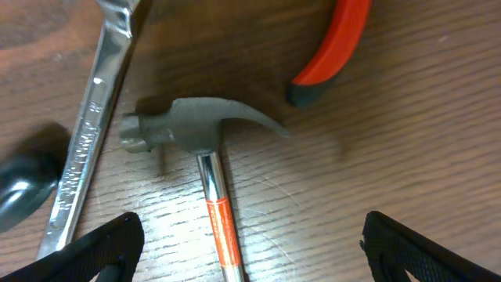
If you compare the hammer at pixel x=186, y=126 and the silvery wrench at pixel x=119, y=35, the one nearest the gripper jaws is the hammer.
